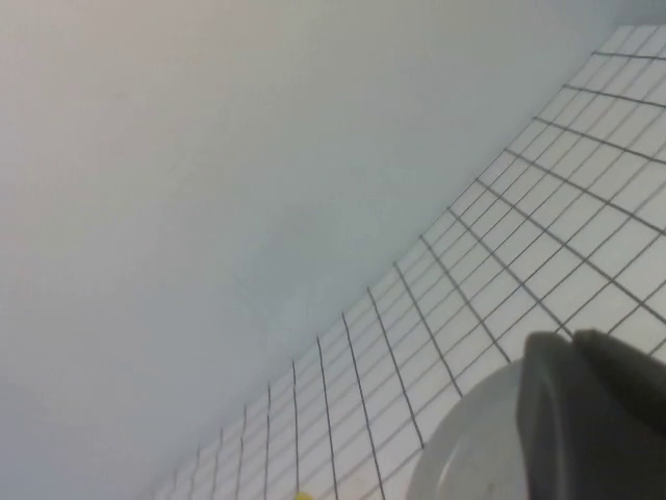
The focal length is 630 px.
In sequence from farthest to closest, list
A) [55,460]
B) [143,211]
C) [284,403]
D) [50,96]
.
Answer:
[55,460]
[284,403]
[143,211]
[50,96]

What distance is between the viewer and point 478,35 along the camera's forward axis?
690mm

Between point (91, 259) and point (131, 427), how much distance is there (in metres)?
0.262

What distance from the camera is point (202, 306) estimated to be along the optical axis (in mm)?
798

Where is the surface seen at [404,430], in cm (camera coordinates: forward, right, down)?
(55.2, 6.4, 14.6)

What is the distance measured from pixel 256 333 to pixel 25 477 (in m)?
0.385

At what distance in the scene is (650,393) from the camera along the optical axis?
92 mm

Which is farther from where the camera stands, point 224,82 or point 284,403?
point 284,403

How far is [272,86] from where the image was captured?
2.226 feet

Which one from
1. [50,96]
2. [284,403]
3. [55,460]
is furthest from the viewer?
[55,460]

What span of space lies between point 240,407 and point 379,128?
1.389 feet

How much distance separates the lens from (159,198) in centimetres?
72.1

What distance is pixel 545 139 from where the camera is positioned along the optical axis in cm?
71.3

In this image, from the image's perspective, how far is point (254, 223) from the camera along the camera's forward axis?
75.2cm

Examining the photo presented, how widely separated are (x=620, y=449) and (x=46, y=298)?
784 millimetres

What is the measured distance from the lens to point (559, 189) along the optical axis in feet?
2.036

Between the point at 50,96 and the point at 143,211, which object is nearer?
the point at 50,96

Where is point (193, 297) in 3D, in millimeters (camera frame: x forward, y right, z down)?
(789, -172, 42)

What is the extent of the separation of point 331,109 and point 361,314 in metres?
0.256

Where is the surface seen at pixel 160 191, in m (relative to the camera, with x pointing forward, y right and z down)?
(0.717, -0.193, -0.082)

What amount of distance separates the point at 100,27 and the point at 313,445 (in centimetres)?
47.3

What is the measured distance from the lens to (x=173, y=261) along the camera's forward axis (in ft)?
2.498

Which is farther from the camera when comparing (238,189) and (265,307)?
(265,307)
